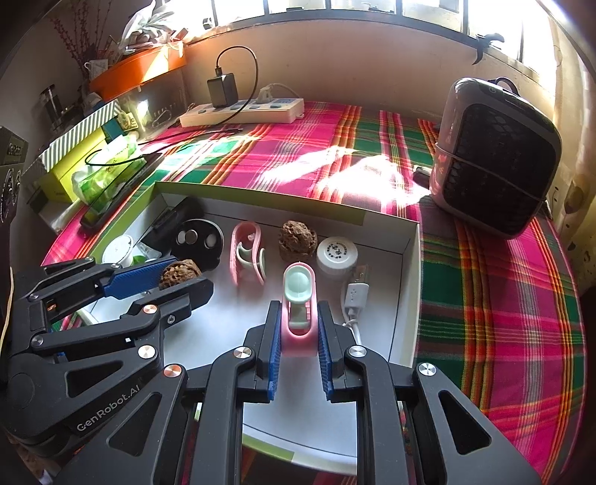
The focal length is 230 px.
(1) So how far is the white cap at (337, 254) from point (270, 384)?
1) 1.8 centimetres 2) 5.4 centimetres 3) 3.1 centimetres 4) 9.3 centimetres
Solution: 4
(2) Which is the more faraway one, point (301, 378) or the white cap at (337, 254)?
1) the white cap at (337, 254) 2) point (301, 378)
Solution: 1
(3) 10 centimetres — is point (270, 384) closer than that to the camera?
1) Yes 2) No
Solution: 1
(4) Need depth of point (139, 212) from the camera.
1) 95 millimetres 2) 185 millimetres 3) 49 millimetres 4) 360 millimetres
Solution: 2
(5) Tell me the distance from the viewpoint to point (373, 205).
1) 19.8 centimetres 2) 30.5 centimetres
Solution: 1
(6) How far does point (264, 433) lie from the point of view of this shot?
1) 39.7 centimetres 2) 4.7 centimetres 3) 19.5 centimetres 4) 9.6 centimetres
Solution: 4
